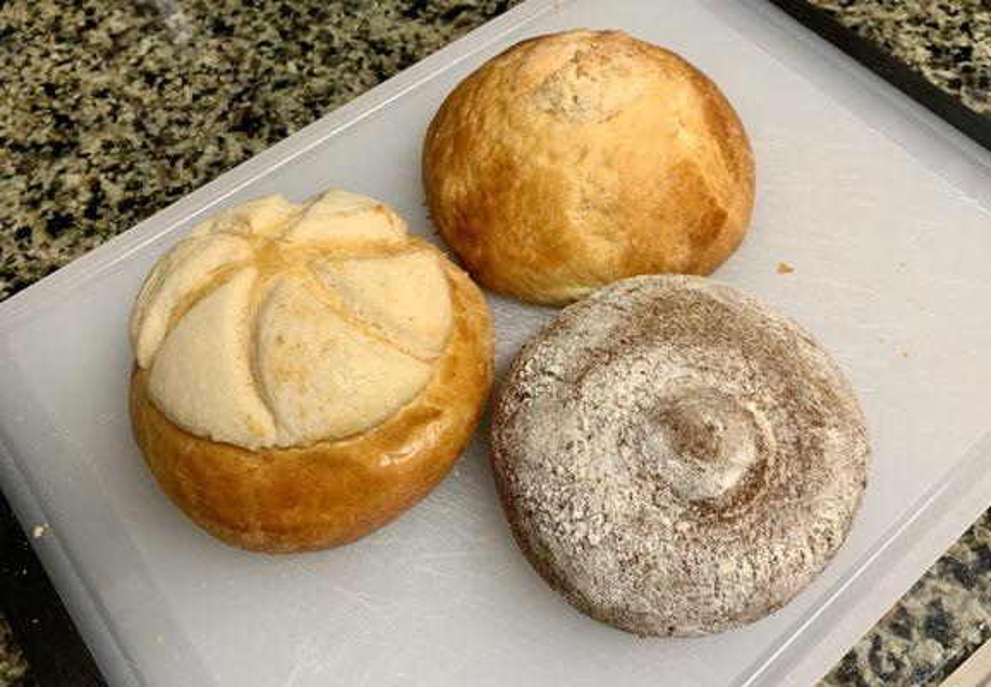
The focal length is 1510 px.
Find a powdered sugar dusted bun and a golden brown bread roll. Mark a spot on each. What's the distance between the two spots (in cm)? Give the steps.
Powdered sugar dusted bun: pixel (677, 455), depth ≈ 44.3 cm
Golden brown bread roll: pixel (306, 370), depth ≈ 44.6 cm
Offset across the image ≈ 11.2 cm
Depth offset = 44.6 - 44.3 = 0.3 cm
Distance = sqrt(offset across the image^2 + depth offset^2) = sqrt(11.2^2 + 0.3^2) = 11.2 cm
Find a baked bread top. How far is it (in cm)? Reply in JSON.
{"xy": [588, 169], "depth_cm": 49.6}
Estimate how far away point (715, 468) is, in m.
0.44
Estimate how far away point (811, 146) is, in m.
0.57
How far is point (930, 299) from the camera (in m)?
0.53
